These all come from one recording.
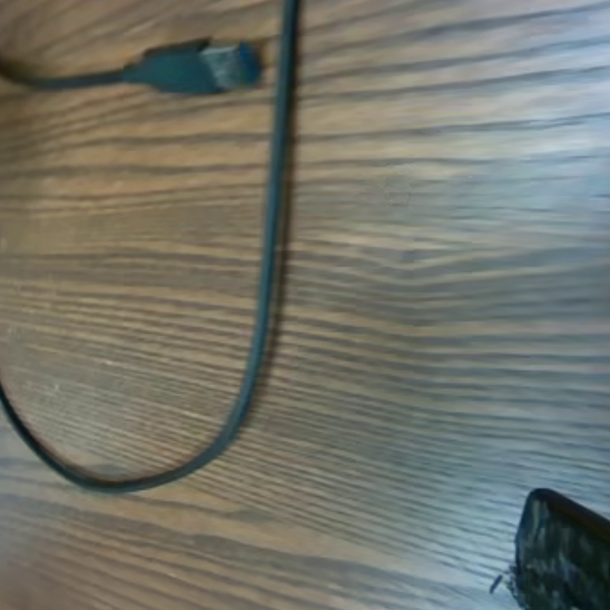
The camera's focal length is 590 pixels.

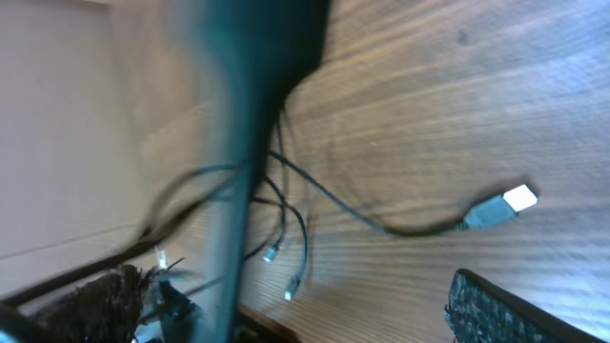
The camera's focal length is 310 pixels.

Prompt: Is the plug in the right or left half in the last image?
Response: right

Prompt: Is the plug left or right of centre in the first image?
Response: left

